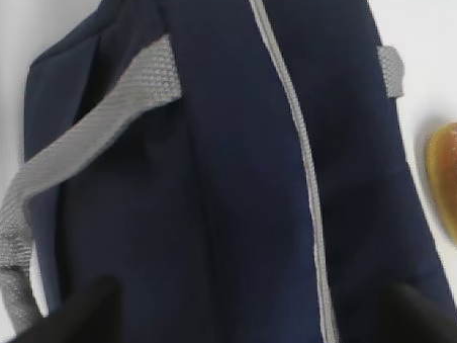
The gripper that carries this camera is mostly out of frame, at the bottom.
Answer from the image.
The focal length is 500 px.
In the gripper's camera frame: up or down to point at the bag at (215, 164)?
up
In the approach direction, what's the distance between the fingertips and the bag at (215, 164)? Measure in centimeters. Number only.
2.4
